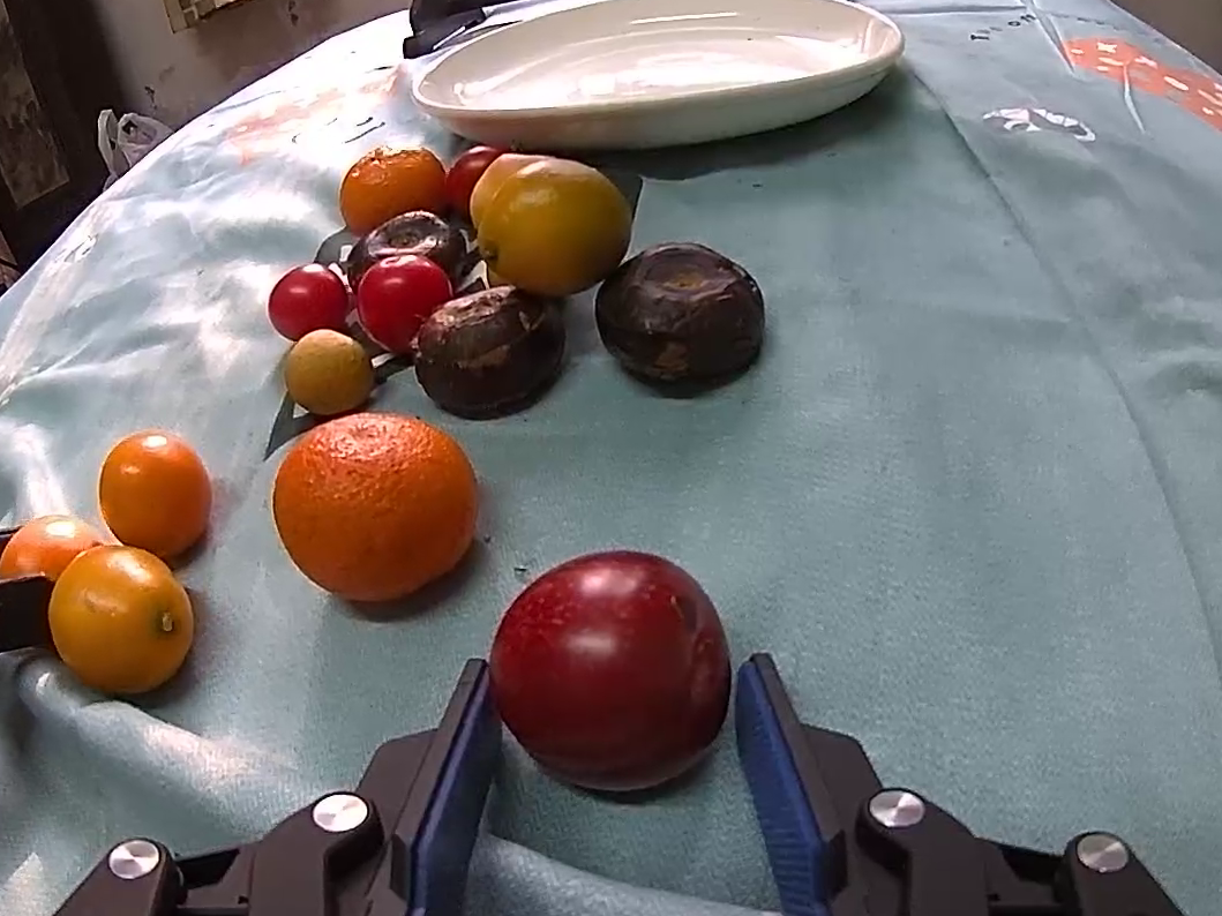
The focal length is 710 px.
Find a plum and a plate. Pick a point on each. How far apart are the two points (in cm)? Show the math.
Plum: pixel (612, 666), depth: about 9.7 cm
Plate: pixel (814, 81), depth: about 23.4 cm
Gap in the image plane: about 20.1 cm
Depth gap = 23.4 - 9.7 = 13.7 cm
Distance = sqrt(gap in the image plane^2 + depth gap^2) = sqrt(20.1^2 + 13.7^2) = 24.3 cm
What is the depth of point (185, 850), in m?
0.108
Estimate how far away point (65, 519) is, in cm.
15.6
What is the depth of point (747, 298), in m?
0.174
